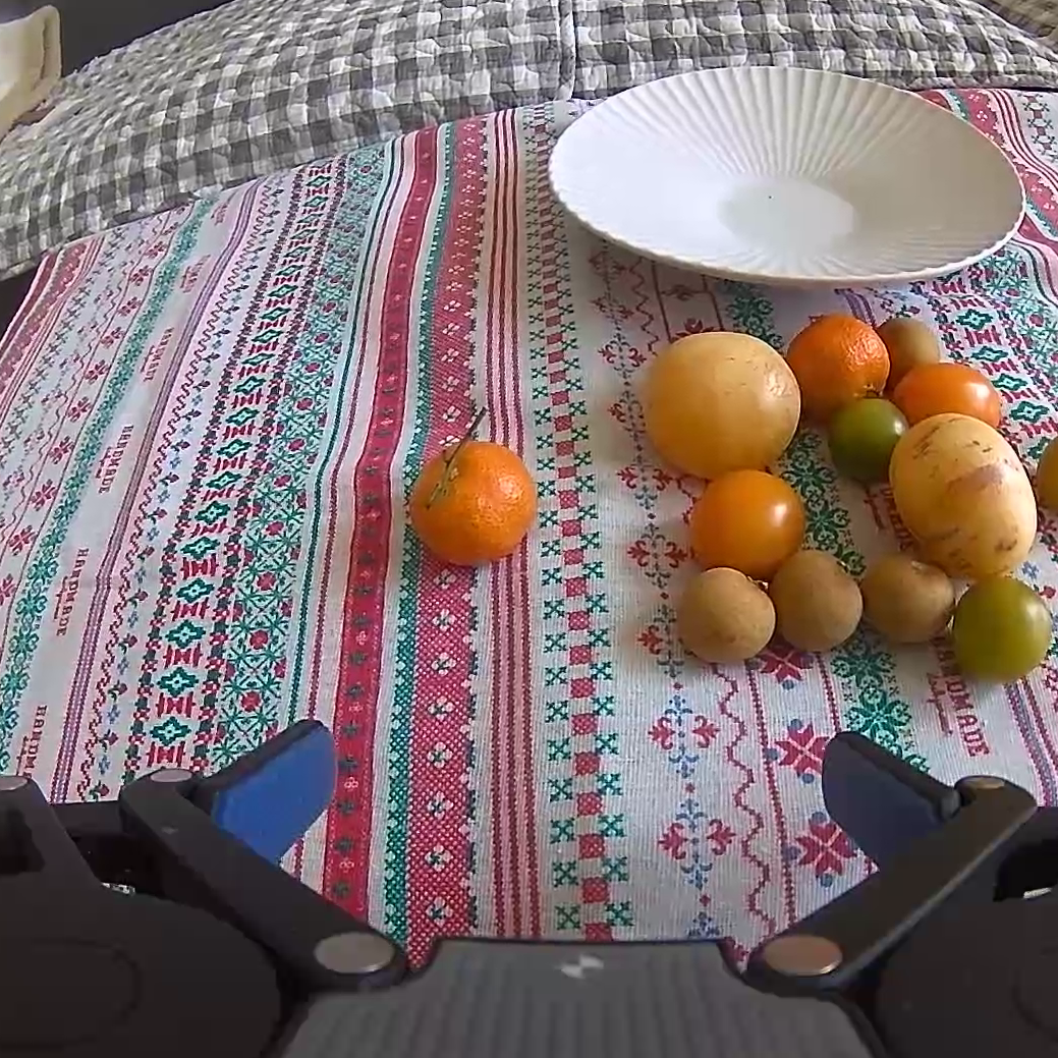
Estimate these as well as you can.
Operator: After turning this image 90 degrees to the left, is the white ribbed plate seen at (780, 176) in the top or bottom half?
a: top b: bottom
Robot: a
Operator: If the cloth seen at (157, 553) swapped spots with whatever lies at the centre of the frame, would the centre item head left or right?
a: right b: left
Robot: b
